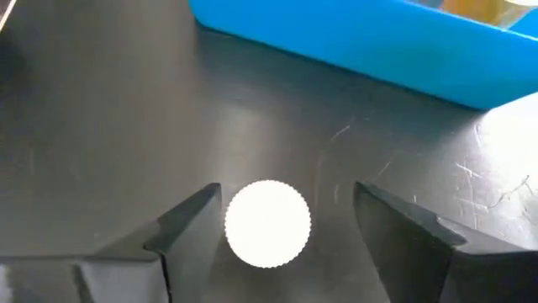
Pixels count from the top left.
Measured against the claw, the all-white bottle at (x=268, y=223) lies left.
